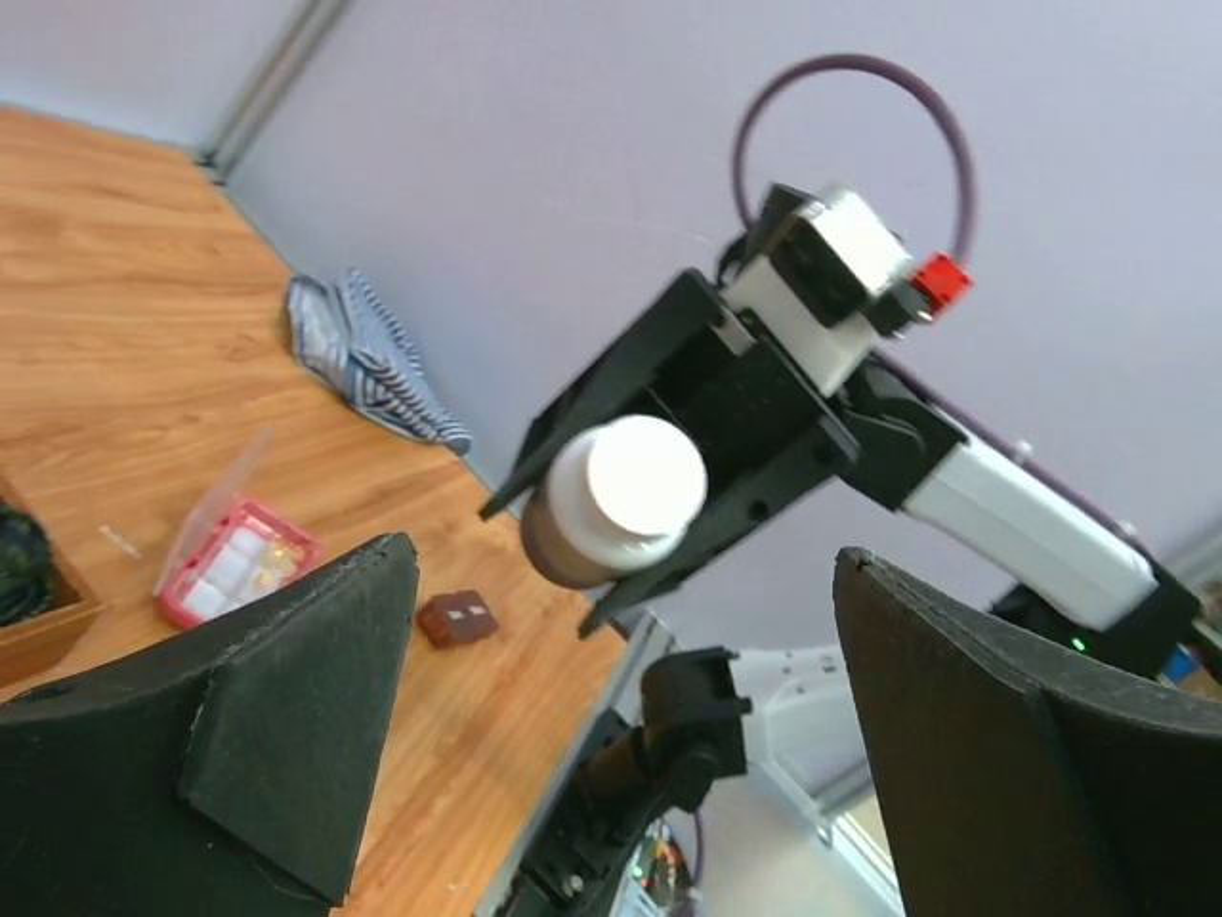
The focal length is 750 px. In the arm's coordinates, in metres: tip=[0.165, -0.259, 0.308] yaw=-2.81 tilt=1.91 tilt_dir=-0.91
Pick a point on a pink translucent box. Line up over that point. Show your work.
Pink translucent box: at (235, 553)
Where the gripper would land: below the picture
Offset right in the picture ≈ -0.073 m
Offset up in the picture ≈ 0.274 m
Picture right, in the arm's axes = (cos(yaw), sin(yaw)) = (cos(-2.81), sin(-2.81)) = (-0.946, -0.326)
Picture up, in the arm's axes = (-sin(yaw), cos(yaw)) = (0.326, -0.946)
Move = offset right × picture right + offset up × picture up = -0.073 × (-0.946, -0.326) + 0.274 × (0.326, -0.946) = (0.158, -0.235) m
Goal = tip + move = (0.165, -0.259) + (0.158, -0.235) = (0.323, -0.494) m
Length of the move = √(0.158² + (-0.235)²) = 0.283 m
Already lined up (within 0.02 m)? 0.283 ≥ 0.02, so no
